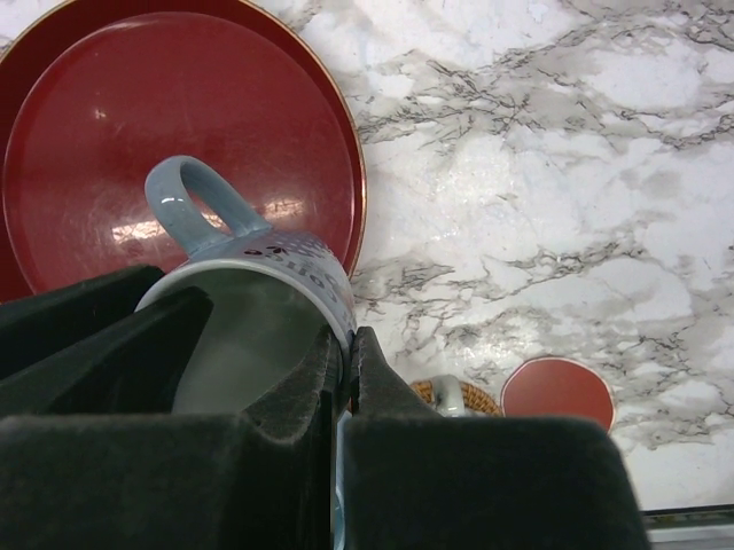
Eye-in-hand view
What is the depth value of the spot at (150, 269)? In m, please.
Roughly 0.146 m.
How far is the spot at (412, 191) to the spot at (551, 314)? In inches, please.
Straight line: 5.6 in.
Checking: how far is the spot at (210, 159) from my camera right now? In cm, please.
Around 34.3 cm.
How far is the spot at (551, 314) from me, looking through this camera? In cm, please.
34.3 cm.
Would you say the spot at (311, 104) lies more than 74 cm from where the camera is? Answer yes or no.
No
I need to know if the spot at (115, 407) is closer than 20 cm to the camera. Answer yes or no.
Yes
